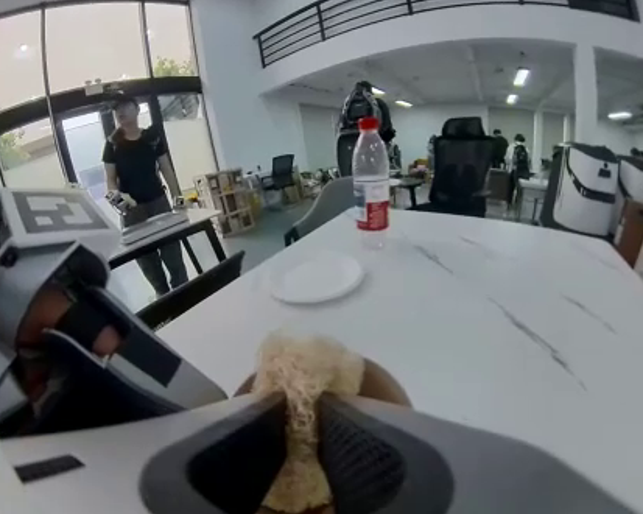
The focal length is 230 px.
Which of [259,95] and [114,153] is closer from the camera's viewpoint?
[114,153]

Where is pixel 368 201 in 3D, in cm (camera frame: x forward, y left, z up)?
(39.4, -7.9, 9.4)

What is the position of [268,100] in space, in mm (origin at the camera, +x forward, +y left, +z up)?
(4285, 1029, 3202)

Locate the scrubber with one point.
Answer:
(304, 368)

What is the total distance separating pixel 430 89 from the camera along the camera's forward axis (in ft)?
15.447

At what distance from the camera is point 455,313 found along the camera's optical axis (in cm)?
25.1

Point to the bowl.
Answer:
(390, 382)

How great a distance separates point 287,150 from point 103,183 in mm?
3560

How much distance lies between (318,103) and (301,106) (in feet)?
1.744

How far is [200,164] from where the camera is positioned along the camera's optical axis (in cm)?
386.8

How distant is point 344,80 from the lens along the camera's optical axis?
418.0 centimetres

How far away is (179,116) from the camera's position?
11.080ft

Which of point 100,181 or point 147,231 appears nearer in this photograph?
point 147,231

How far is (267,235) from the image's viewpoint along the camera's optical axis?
9.692 ft

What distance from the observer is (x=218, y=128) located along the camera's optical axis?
367.9 centimetres

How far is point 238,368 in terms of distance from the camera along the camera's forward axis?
0.696 ft

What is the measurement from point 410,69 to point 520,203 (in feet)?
10.180

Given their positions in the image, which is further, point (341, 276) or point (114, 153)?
point (114, 153)

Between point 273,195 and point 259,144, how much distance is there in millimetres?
1079
